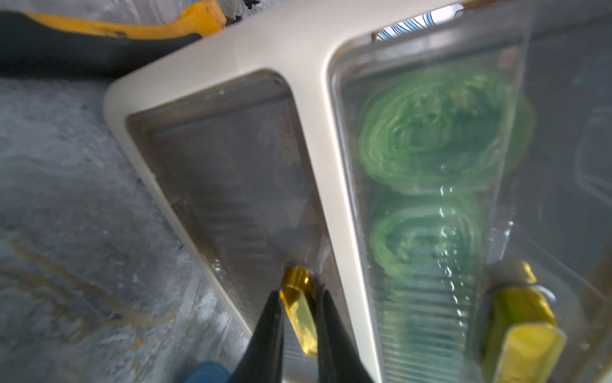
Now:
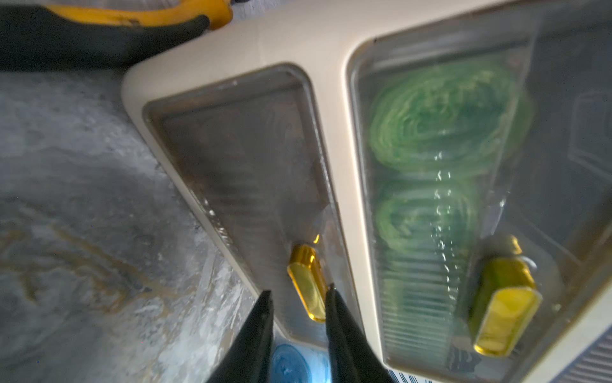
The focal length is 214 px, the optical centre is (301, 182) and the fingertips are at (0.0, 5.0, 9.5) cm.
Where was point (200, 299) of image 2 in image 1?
[179, 329]
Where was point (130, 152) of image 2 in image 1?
[110, 164]
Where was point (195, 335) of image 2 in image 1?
[171, 372]
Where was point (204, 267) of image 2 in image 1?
[186, 292]
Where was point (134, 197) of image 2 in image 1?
[110, 212]
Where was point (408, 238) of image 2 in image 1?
[406, 264]
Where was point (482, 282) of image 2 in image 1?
[493, 317]
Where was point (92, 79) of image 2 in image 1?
[74, 89]
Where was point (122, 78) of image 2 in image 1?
[106, 89]
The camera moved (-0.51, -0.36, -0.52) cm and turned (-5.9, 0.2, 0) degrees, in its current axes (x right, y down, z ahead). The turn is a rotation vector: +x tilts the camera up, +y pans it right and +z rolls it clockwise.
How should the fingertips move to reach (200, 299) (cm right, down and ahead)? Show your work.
In image 1: (179, 329)
Lens distortion: small
Without the rotation = (179, 329) rotated by (5.9, -0.2, 0) degrees = (186, 299)
Shift in x = 186 - 200 = -14 px
Pixels from centre = 186 - 301 = -115 px
Depth = (focal length * move right - pixels from centre * move ahead) / shift = (214 * (-0.51) - (-115) * (-0.52)) / (-14) = (-109.14 - 59.8) / (-14) = -168.94 / (-14) = 12.1 cm
Right of the camera ≈ -5.8 cm
Down from the camera ≈ 6.2 cm
From the fingertips = (right, down, depth) - fingertips = (-5.8, 6.2, 12.1) - (0.0, 5.0, 9.5) = (-5.8, 1.2, 2.6) cm
If I closed now, would that point be between the fingertips? no
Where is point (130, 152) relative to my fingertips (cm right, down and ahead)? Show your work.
In image 1: (110, 164)
Lens distortion: small
Without the rotation = (110, 164) rotated by (5.9, -0.2, 0) degrees = (106, 141)
Shift in x = 106 - 130 = -24 px
Pixels from centre = 106 - 301 = -195 px
Depth = (focal length * move right - pixels from centre * move ahead) / shift = (214 * (-0.51) - (-195) * (-0.52)) / (-24) = (-109.14 - 101.4) / (-24) = -210.54 / (-24) = 8.8 cm
Right of the camera = (x - centre x) * depth / focal length = (130 - 301) * 8.8 / 214 = -7.0 cm
Down from the camera = (y - centre y) * depth / focal length = (152 - 182) * 8.8 / 214 = -1.2 cm
From the fingertips = (right, down, depth) - fingertips = (-7.0, -1.2, 8.8) - (0.0, 5.0, 9.5) = (-7.0, -6.2, -0.7) cm
If I closed now, would that point be between the fingertips? no
